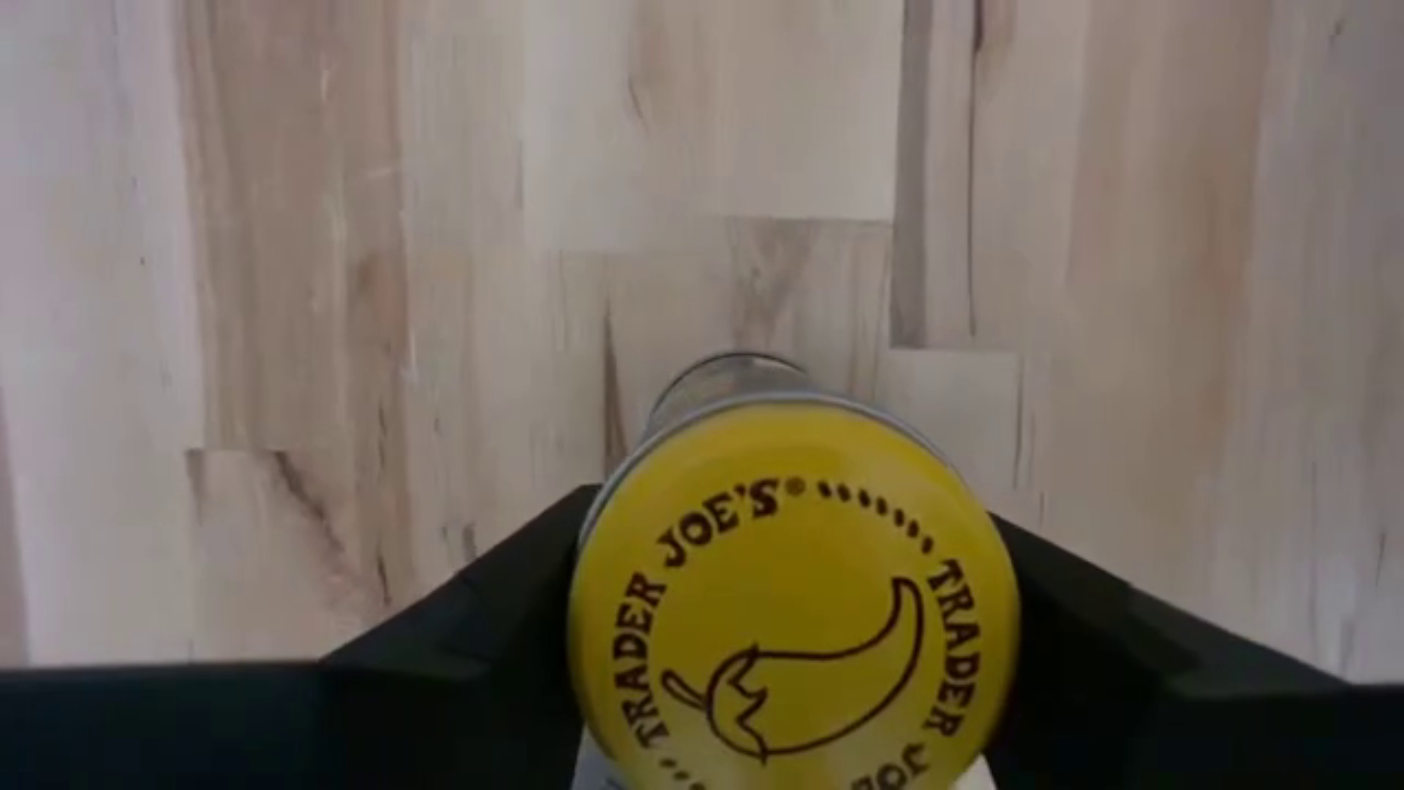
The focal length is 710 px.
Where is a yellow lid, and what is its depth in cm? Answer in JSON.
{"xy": [797, 593], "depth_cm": 7.3}
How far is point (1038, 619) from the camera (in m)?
0.075
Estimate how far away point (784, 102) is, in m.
0.171
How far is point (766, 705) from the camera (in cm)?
7.4
